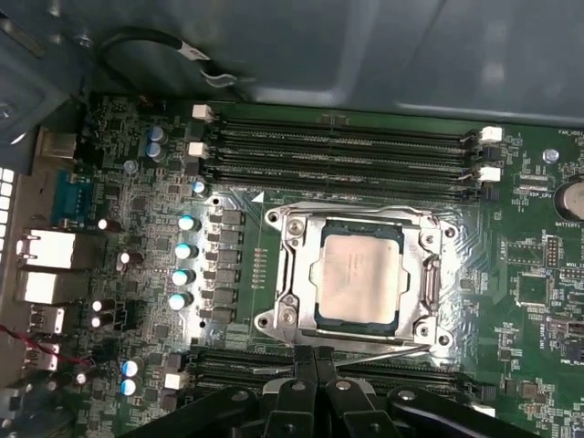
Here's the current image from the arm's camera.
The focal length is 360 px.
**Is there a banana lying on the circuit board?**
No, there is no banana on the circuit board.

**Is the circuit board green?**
Yes, it's green.

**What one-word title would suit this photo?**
Motherboard

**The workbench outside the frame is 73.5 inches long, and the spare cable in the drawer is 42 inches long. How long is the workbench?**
73.5 inches

**Give me the range from the camera to the point at (x=290, y=274).**
about 0.187 meters

